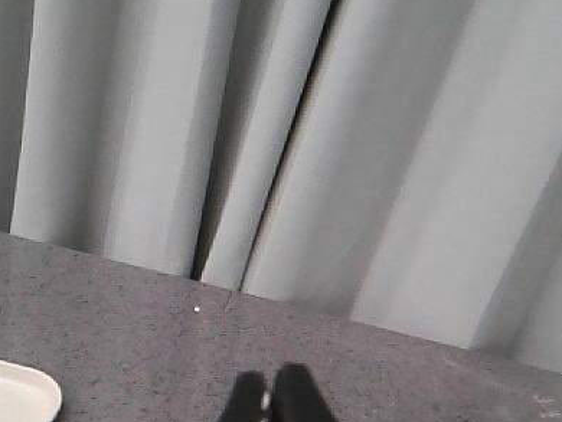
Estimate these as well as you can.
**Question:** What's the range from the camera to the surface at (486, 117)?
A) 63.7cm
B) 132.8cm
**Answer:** A

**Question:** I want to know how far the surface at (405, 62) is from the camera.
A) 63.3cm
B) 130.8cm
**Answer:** A

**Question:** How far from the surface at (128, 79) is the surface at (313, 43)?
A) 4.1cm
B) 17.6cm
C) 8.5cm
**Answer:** B

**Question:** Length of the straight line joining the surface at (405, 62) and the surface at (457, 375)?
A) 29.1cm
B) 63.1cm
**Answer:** A

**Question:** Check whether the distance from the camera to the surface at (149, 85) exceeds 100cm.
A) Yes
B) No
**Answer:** B

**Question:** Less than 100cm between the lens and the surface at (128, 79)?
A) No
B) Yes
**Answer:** B

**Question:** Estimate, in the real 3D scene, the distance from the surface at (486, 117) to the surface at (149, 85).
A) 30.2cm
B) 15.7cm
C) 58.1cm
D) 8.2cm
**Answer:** A

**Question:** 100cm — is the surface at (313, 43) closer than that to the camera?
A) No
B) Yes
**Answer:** B

